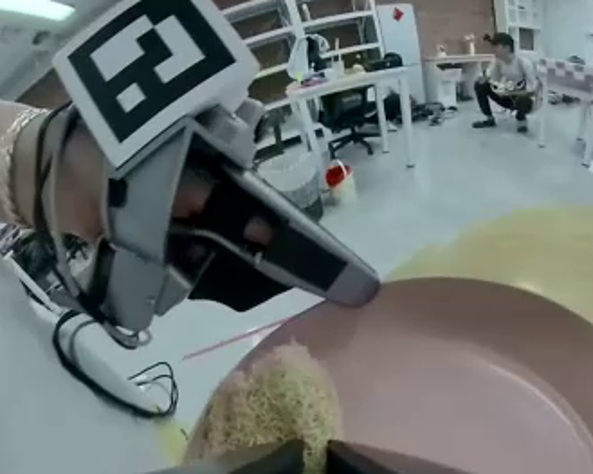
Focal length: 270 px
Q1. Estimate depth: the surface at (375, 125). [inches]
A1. About 117.7 inches

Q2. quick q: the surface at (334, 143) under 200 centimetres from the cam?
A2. No

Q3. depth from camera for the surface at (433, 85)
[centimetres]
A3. About 372.9 centimetres

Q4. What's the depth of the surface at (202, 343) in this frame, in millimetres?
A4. About 1453 millimetres

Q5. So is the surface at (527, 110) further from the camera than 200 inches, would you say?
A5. No

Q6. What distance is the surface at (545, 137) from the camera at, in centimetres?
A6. About 218.8 centimetres

